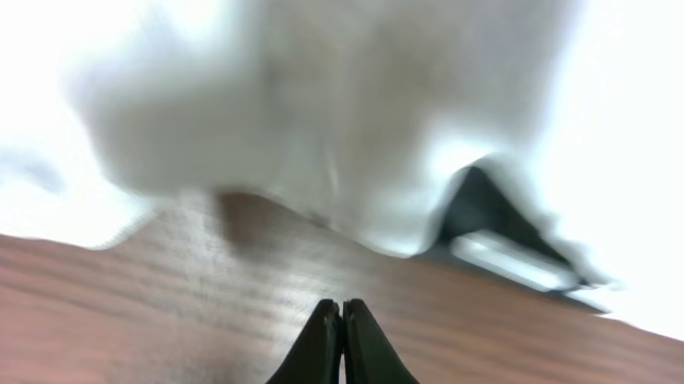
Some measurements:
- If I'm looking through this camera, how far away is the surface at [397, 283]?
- 0.129 meters
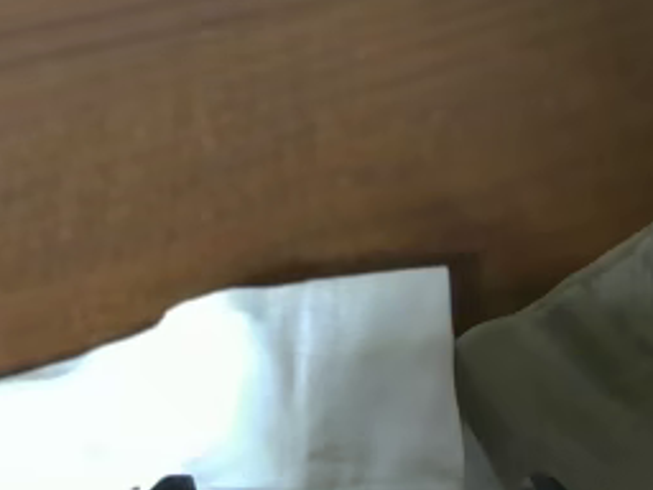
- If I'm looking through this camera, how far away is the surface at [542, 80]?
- 0.168 meters
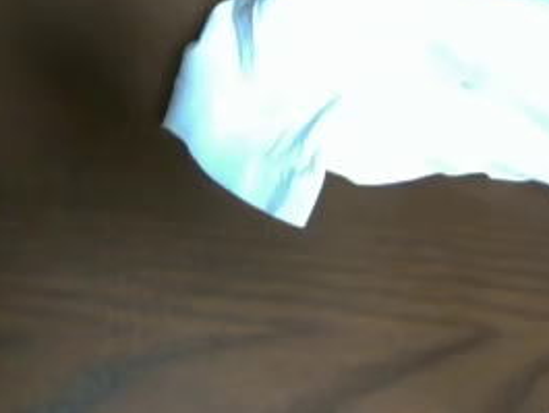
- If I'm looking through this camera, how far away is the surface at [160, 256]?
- 0.281 meters
